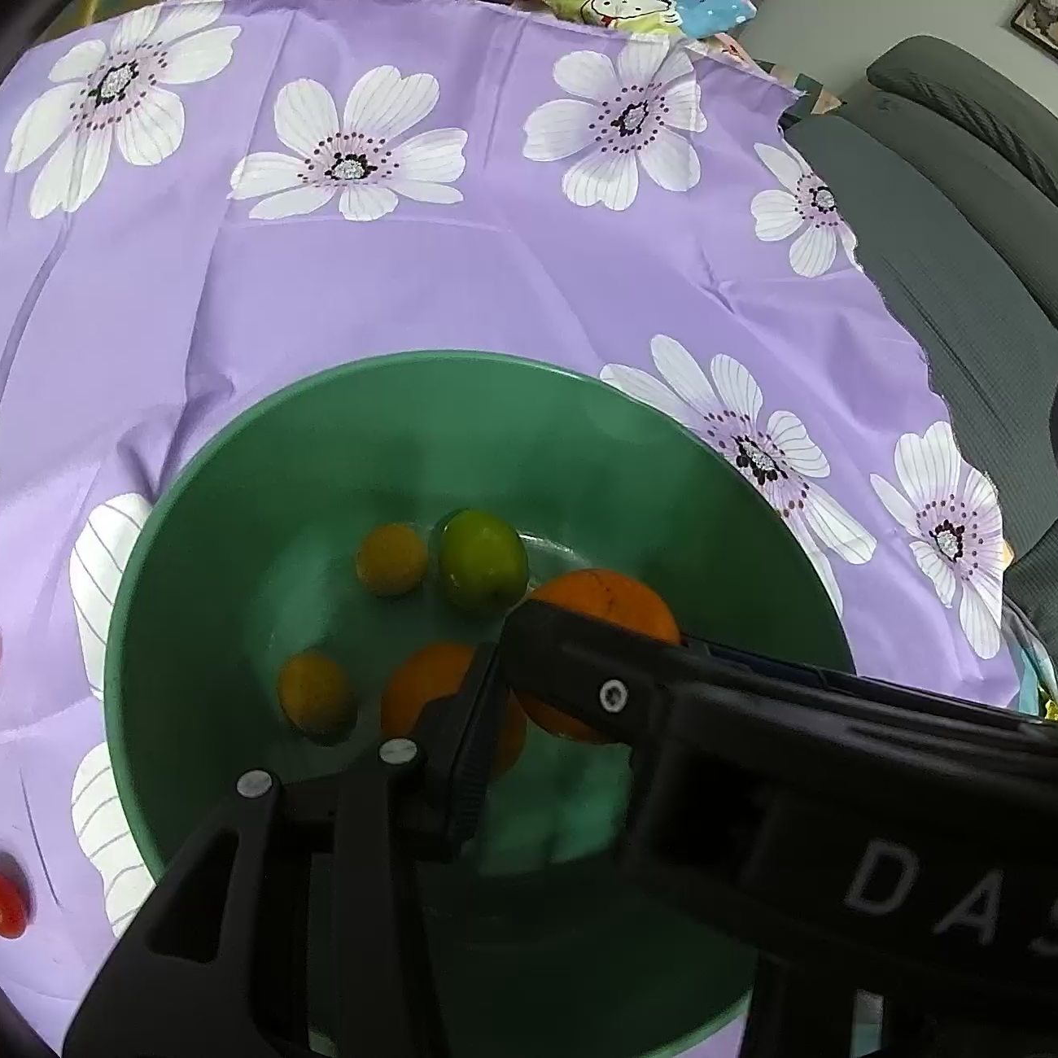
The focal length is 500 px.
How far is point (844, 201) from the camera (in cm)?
49.4
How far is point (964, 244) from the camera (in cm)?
45.5
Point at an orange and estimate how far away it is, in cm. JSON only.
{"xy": [435, 670], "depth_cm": 12.6}
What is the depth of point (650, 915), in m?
0.124
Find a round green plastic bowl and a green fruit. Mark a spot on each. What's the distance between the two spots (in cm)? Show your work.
Round green plastic bowl: at (548, 953), depth ≈ 11.2 cm
Green fruit: at (481, 553), depth ≈ 16.9 cm
Gap across the image ≈ 12.4 cm
Depth gap = 16.9 − 11.2 = 5.7 cm
Distance = √(gap across the image² + depth gap²) = √(12.4² + 5.7²) = 13.6 cm
